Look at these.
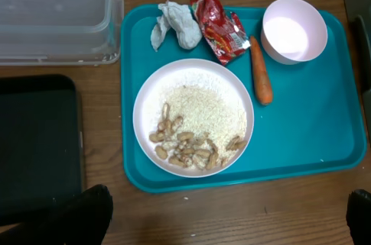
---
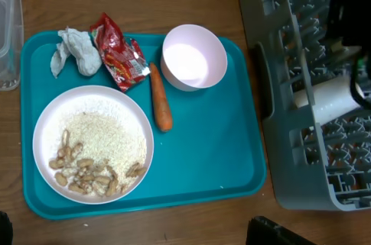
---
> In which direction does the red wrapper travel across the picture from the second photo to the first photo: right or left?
right
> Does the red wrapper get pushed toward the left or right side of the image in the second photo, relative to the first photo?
left
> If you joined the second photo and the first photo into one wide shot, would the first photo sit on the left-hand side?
yes
